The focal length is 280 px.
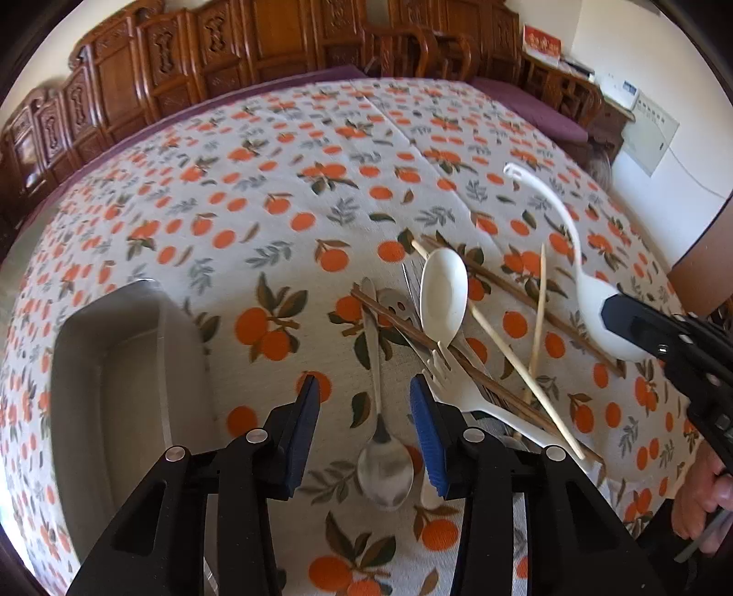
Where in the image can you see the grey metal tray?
(115,389)

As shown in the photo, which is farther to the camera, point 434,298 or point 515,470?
point 434,298

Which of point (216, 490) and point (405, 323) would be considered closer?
point (216, 490)

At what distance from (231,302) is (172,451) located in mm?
136

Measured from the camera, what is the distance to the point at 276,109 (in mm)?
354

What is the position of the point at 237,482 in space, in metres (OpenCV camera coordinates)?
(-0.032, 0.043, 0.056)

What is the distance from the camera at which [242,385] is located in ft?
0.514

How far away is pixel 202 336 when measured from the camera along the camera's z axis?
17.0 cm

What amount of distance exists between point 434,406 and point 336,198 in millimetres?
202

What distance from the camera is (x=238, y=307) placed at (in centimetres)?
18.2

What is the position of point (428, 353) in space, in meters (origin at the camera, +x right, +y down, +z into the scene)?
(0.038, 0.026, 0.169)

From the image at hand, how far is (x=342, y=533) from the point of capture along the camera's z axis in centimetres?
11.8

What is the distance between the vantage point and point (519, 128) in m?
0.358

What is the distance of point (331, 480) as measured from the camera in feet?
0.437

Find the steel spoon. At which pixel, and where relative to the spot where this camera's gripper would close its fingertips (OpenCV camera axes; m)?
(382, 440), offset (0.009, 0.036, 0.014)

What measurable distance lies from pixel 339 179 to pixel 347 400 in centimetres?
20.2

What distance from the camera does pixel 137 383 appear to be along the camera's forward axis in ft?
0.489

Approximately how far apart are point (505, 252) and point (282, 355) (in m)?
0.189

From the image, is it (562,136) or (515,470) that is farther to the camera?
(562,136)
